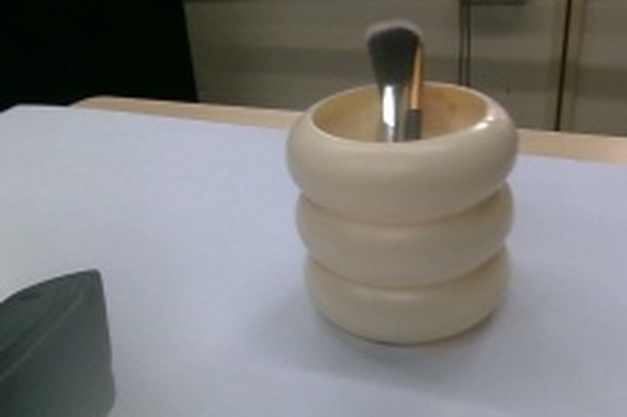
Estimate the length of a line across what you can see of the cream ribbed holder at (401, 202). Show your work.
Actual size ≈ 9.4 cm
Opposite edges: (298, 214), (510, 214)
Size in the image = 510 − 298 = 212 px
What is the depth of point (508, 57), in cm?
149.8
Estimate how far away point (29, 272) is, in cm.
36.8
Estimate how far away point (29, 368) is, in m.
0.069
